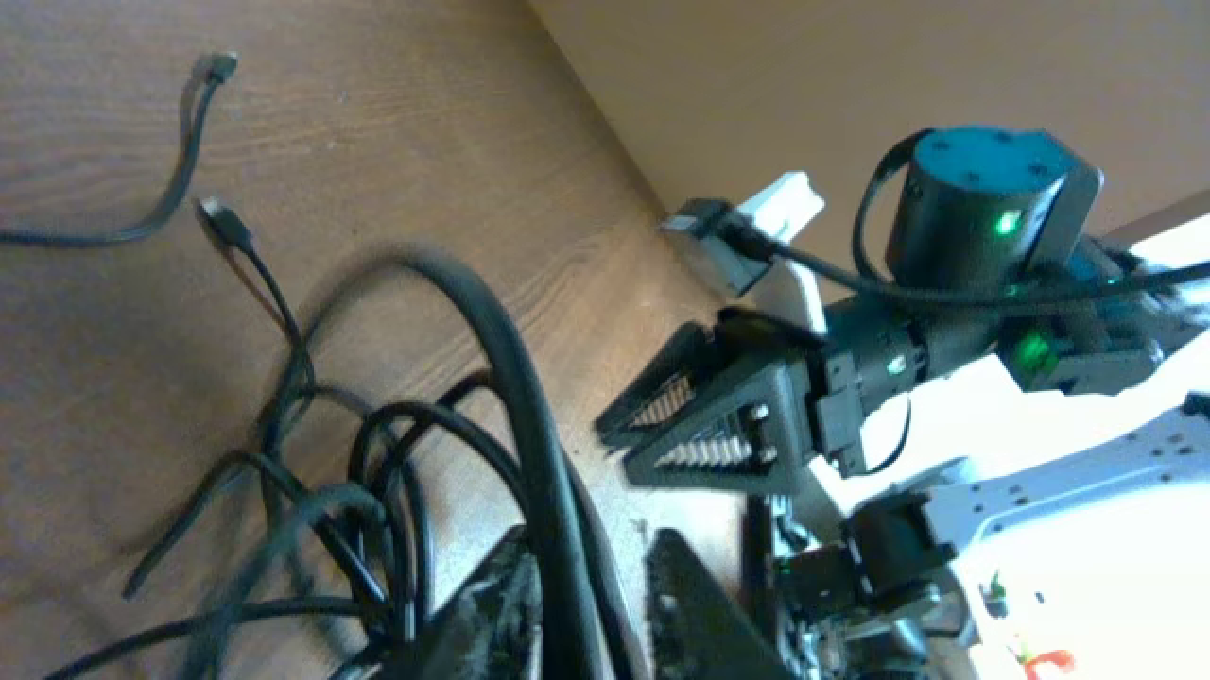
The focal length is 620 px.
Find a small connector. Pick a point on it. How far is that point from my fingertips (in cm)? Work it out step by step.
Where the fingertips would meet: pixel (600, 558), depth ≈ 9.5 cm
Small connector: pixel (220, 218), depth ≈ 27.3 cm
Forward = object depth - fingertip depth = 27.3 - 9.5 = 17.8 cm
Right of the fingertips ≈ -17.2 cm
Down from the fingertips ≈ -8.9 cm
Total distance = sqrt(forward^2 + right^2 + down^2) = sqrt(17.8^2 + (-17.2)^2 + (-8.9)^2) = 26.3 cm
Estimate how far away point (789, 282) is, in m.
0.264
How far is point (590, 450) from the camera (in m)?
0.444
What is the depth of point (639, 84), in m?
0.902
